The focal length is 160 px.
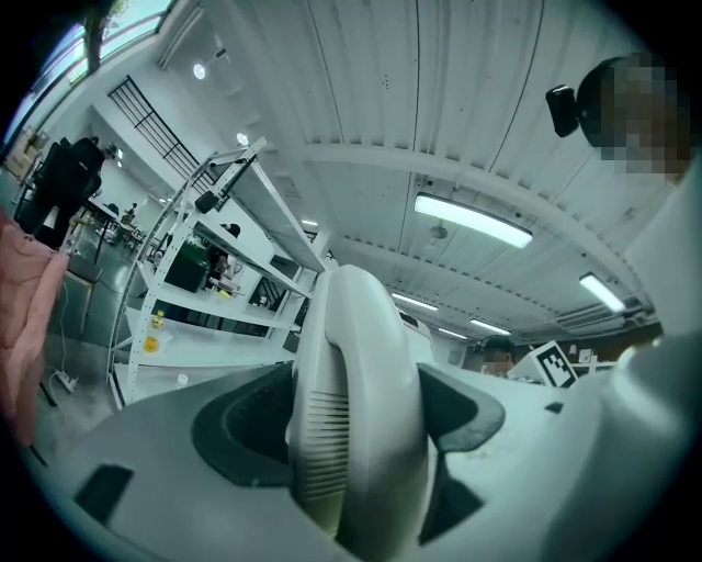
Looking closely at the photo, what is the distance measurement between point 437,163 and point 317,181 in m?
1.584

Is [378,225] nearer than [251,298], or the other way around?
[378,225]

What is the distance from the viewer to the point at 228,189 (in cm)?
65.7

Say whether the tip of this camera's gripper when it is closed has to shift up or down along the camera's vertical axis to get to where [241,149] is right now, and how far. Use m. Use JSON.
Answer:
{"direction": "up", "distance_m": 0.832}

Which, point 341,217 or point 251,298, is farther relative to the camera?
point 251,298

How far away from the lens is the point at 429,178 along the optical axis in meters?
1.479

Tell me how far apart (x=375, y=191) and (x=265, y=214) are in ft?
4.516

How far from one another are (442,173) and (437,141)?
0.995 feet

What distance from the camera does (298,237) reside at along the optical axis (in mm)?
1510

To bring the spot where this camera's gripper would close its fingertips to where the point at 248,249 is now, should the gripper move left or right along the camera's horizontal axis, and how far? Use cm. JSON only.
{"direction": "left", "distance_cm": 69.2}

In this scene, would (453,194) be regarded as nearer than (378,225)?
Yes

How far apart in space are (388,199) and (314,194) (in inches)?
41.08

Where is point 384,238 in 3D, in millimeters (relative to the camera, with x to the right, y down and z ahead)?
(563, -803, 2906)

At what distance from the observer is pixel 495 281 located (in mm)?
2492

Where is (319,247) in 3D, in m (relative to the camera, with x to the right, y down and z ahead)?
(-0.575, -0.610, 2.766)

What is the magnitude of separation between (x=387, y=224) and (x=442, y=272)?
1442 millimetres

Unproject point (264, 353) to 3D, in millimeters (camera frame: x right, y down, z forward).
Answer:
(-982, 790, 1632)

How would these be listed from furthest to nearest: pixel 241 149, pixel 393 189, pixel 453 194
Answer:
pixel 393 189 → pixel 453 194 → pixel 241 149

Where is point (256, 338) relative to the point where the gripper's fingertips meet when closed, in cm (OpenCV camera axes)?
(-131.6, 69.6, 187.2)

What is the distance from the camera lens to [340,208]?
2.581 metres

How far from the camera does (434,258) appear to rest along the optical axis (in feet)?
9.092

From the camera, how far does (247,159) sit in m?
0.694

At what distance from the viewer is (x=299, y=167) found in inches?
66.90

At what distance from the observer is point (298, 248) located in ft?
6.054

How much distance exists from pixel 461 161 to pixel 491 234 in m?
0.736

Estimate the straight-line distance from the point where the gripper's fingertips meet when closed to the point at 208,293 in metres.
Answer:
1.491

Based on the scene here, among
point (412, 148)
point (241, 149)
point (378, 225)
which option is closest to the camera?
point (241, 149)
